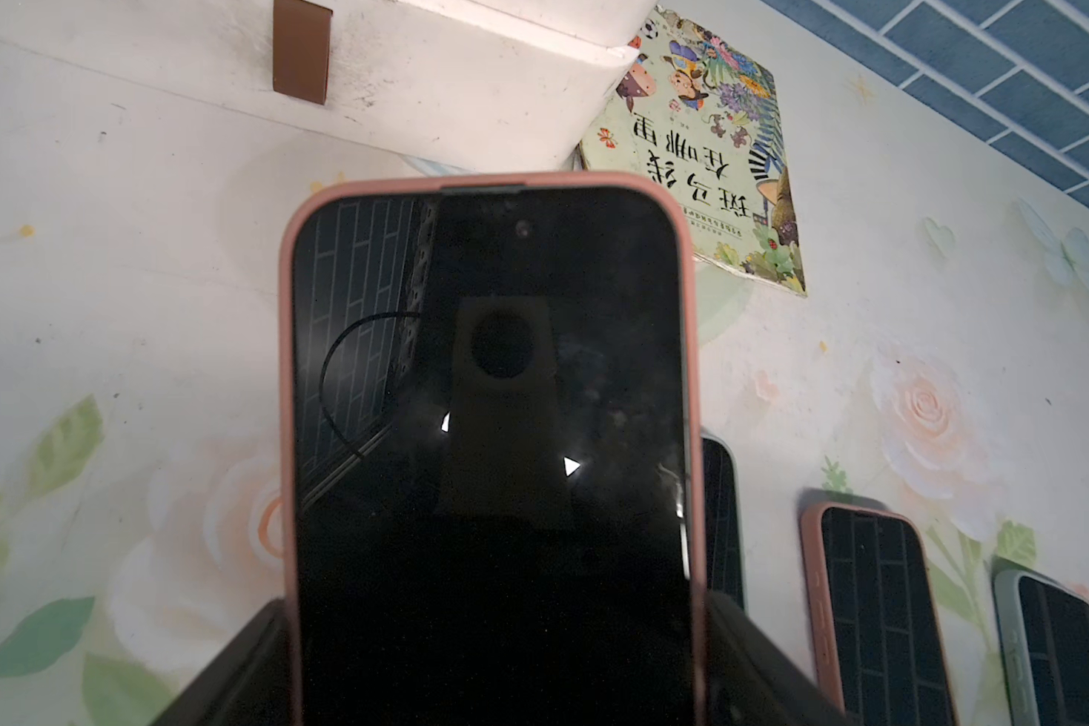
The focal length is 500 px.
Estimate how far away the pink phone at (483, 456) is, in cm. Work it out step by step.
True span ≈ 7.2 cm
Edges: (283, 460), (701, 452)
Apparent span = √((701 − 283)² + (460 − 452)²) = 418 px
Distance from the camera = focal length × true span / apparent span = 500 × 7.2 / 418 = 8.6 cm
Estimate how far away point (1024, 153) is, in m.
0.53
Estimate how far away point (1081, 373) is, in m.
0.42
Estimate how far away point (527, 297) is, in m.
0.09
